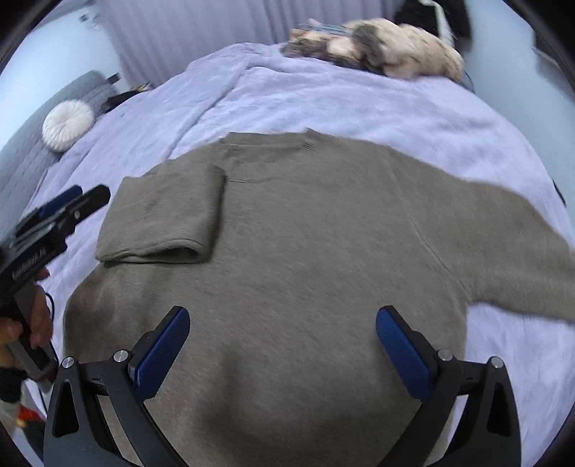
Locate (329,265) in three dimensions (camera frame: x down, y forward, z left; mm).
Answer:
(16, 172, -38)

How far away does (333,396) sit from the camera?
0.116m

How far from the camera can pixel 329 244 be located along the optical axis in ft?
0.600

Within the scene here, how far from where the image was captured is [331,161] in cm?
23.3

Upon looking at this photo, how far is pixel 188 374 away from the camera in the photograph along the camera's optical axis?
0.463 feet

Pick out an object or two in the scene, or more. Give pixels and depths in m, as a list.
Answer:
- taupe sweater (306, 259): 0.179 m
- lavender bed (323, 104): 0.295 m

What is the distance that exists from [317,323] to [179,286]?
0.128m

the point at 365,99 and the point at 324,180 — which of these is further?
the point at 365,99

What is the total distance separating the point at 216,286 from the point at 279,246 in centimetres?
6.4

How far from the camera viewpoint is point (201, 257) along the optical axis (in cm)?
19.9

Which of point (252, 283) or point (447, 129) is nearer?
point (252, 283)

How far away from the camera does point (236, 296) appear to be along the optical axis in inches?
6.76

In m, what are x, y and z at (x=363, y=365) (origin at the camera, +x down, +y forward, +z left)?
(0.079, 0.124, -0.054)

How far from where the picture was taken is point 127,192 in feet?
0.901

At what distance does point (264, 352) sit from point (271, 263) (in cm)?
7.3

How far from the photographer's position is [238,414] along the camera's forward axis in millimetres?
119

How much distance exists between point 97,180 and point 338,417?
575 millimetres

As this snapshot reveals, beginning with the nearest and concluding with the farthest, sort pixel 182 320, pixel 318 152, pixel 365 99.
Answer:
pixel 182 320, pixel 318 152, pixel 365 99
